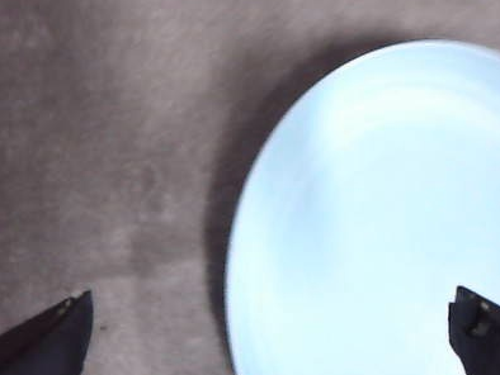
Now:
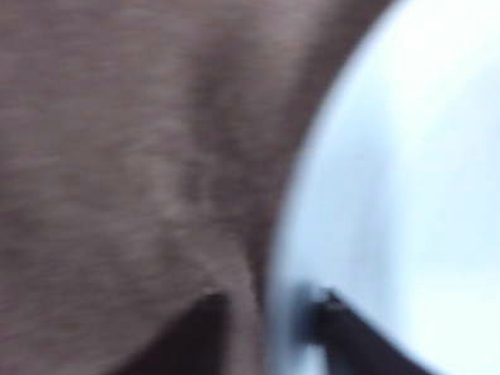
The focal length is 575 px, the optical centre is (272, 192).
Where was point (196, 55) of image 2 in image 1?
[176, 121]
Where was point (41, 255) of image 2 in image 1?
[69, 238]
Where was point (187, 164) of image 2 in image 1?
[166, 187]
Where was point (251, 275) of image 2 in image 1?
[203, 261]
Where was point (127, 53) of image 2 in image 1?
[134, 116]
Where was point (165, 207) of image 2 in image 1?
[151, 213]
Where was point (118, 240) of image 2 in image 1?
[120, 232]
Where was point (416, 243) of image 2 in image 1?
[308, 245]
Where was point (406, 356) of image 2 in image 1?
on the gripper
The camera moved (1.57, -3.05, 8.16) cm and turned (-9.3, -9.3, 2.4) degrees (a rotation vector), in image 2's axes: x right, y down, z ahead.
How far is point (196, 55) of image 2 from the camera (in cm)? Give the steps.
Same point in image 1: (176, 121)
Lens distortion: small
With the camera's turn undone = (176, 121) rotated by (9.3, 9.3, -2.4) degrees = (264, 27)
Disparity in x = 264 - 196 = 68 px
Pixels from centre = 264 - 272 = -8 px
Depth = (focal length · move right - pixels from centre · move ahead) / disparity = (575 · 1.57 - (-8) · 8.16) / 68 = (902.75 - (-65.28)) / 68 = 968.03 / 68 = 14.2 cm
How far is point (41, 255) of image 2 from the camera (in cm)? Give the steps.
Same point in image 1: (69, 238)
Lens distortion: small
With the camera's turn undone = (69, 238) rotated by (9.3, 9.3, -2.4) degrees = (169, 151)
Disparity in x = 169 - 41 = 128 px
Pixels from centre = 169 - 272 = -103 px
Depth = (focal length · move right - pixels from centre · move ahead) / disparity = (575 · 1.57 - (-103) · 8.16) / 128 = (902.75 - (-840.48)) / 128 = 1743.23 / 128 = 13.6 cm
